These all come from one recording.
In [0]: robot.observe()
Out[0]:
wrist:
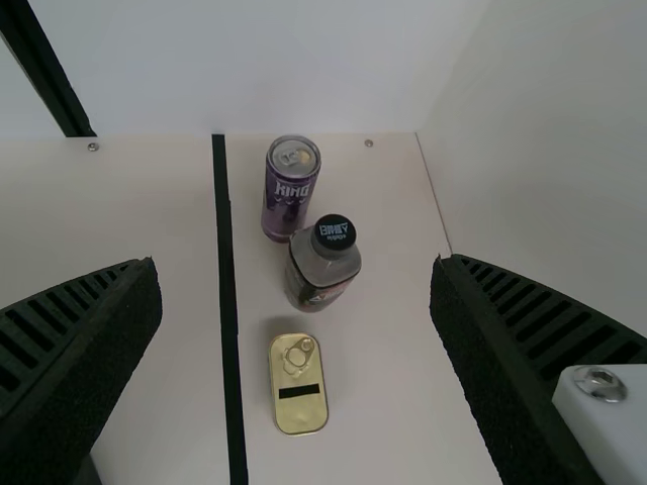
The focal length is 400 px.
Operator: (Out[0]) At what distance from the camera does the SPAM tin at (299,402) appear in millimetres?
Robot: Roughly 404 millimetres from the viewpoint.
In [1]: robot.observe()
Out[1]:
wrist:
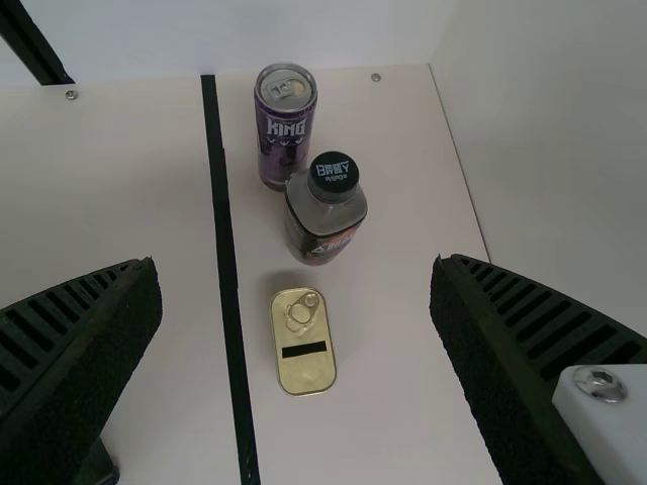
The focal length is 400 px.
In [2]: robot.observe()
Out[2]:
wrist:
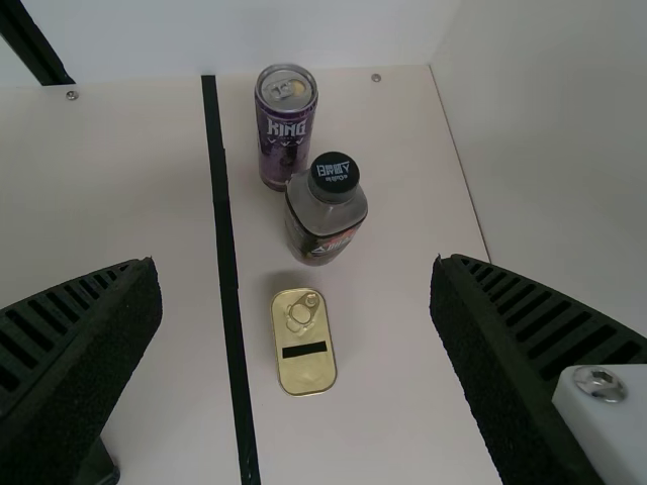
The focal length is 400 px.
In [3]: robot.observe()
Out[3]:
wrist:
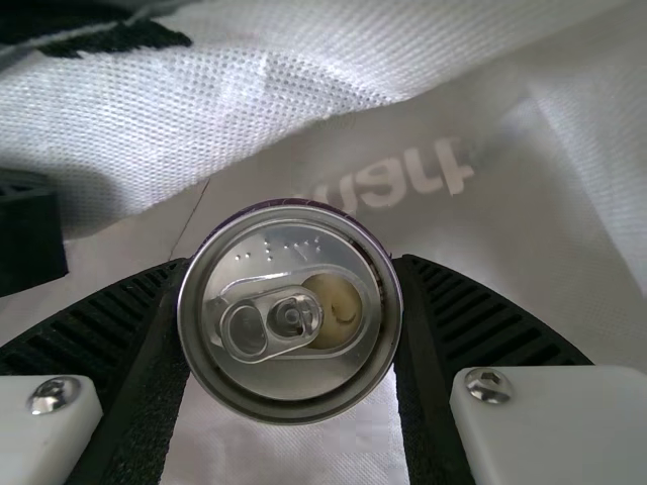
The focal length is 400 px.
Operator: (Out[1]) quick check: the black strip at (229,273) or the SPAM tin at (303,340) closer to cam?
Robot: I'd say the SPAM tin.
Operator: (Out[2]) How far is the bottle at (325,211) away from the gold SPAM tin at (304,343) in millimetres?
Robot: Roughly 134 millimetres in a straight line.
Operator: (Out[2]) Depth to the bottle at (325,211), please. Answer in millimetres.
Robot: 331 millimetres, roughly.
